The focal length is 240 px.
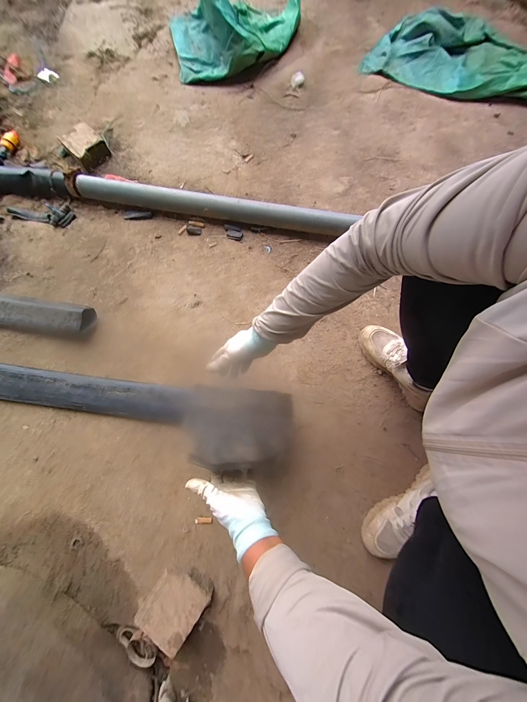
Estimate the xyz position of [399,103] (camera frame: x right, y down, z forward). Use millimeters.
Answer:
(496, -903, 866)

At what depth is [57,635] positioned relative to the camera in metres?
0.48

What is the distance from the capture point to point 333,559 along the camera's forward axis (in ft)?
1.79

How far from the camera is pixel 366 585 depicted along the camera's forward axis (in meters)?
0.53

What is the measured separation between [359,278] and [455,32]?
1345 mm

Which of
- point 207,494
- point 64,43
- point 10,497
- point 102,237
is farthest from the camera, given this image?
point 64,43

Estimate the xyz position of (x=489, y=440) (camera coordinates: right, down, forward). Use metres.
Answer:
(0.181, 0.071, 0.190)

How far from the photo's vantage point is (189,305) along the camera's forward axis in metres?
0.69

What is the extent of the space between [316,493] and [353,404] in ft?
0.79

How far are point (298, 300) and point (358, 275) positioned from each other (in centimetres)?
8.8

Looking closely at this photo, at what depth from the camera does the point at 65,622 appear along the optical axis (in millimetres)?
499

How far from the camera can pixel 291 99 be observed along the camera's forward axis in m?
0.89

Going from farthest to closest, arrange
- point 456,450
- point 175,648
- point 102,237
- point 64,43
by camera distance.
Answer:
1. point 64,43
2. point 102,237
3. point 175,648
4. point 456,450

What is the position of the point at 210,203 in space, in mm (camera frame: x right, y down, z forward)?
(-160, -447, 717)

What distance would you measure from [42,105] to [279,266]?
3.633 feet

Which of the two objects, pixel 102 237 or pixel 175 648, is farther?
pixel 102 237

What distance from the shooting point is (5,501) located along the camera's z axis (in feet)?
1.88

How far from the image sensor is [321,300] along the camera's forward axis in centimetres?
34.3

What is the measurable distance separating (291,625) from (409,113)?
138.5 cm

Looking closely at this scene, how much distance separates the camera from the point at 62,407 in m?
0.62

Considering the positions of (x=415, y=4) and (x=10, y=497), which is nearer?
(x=10, y=497)

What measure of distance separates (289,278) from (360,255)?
17.38 inches

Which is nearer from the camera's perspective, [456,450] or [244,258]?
[456,450]
